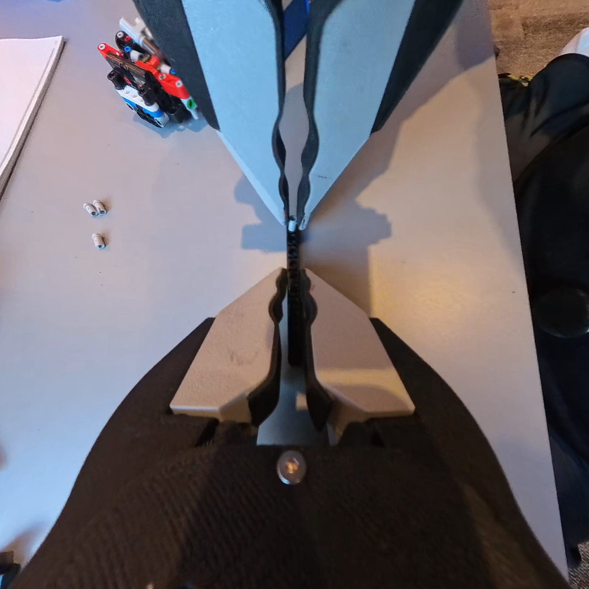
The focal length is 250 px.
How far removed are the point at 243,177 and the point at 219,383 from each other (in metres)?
0.153

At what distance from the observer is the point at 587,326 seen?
143 mm

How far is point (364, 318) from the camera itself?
0.095 meters

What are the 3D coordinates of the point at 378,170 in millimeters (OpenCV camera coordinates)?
(57, -83, 166)

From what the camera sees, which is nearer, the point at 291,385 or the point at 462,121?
the point at 291,385

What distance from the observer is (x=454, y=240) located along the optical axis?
0.491 ft

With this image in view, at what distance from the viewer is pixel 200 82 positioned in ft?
0.268

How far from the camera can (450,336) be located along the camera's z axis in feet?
0.450

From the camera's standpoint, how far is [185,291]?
0.161 meters

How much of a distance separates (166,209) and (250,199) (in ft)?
0.202

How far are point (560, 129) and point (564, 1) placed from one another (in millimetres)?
1542

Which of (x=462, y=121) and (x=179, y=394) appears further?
(x=462, y=121)

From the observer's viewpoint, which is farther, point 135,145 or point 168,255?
point 135,145

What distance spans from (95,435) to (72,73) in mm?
300

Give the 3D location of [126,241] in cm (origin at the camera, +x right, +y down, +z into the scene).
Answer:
(-11.8, -3.7, 17.4)

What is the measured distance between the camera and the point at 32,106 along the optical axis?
0.690ft

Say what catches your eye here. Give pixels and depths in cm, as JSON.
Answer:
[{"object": "dark-clothed person", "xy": [557, 223], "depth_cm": 17.1}, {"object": "table", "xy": [127, 286], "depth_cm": 16.6}, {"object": "white booklet", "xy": [22, 95], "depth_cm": 21.6}, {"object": "pin", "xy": [291, 222], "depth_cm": 14.8}]

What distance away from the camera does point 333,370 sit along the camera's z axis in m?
0.075
